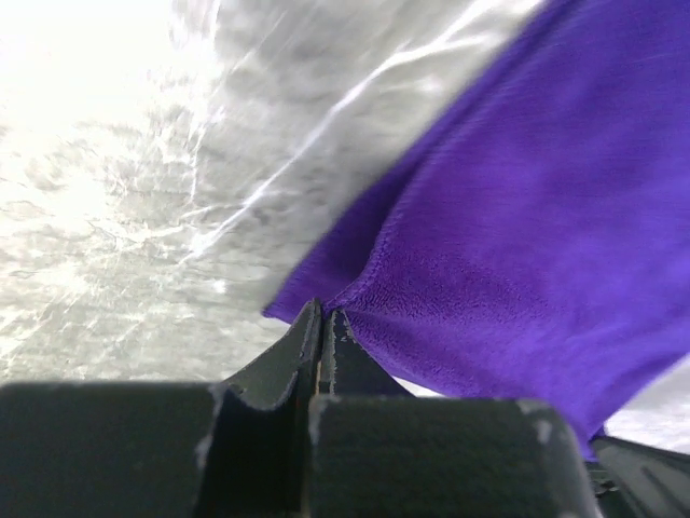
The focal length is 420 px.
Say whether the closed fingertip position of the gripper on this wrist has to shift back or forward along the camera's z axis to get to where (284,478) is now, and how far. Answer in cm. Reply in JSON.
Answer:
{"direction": "back", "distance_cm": 8.8}

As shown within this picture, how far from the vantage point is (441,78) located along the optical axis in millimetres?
149

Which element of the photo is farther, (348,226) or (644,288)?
(644,288)

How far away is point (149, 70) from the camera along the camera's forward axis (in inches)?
5.01

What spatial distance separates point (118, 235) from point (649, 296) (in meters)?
0.286

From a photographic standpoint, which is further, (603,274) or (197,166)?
(603,274)

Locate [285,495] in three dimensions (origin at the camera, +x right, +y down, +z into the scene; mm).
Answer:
(-10, 38, 68)

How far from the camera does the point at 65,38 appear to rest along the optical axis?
11.8cm

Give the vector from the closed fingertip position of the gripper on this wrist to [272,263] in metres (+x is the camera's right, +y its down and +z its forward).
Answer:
(-0.025, -0.017, 0.036)

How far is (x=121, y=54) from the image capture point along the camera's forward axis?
0.403 feet

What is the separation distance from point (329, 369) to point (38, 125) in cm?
12.1

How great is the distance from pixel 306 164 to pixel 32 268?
0.113 metres

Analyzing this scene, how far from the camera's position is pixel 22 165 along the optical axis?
0.448ft

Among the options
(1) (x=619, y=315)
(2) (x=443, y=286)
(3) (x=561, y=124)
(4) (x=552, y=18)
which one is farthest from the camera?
(1) (x=619, y=315)

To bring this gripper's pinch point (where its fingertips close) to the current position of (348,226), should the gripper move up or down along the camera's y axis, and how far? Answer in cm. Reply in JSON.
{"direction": "up", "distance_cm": 3.3}

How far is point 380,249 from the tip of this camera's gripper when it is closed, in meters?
0.047

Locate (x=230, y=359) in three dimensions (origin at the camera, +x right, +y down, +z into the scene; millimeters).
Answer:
(-59, 51, 221)

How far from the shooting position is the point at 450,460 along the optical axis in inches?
1.19

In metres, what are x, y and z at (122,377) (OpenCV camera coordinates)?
(-0.112, 0.058, 0.211)

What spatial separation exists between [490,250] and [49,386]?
189 millimetres

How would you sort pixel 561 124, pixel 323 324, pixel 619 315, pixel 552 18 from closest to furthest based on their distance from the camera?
pixel 323 324
pixel 552 18
pixel 561 124
pixel 619 315

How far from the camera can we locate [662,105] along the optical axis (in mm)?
168

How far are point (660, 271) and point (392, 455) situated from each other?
272 mm

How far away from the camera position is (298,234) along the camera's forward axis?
0.179 m

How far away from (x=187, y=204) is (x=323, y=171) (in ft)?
0.175

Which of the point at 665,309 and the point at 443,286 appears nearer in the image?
the point at 443,286

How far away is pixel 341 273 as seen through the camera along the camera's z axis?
194 millimetres
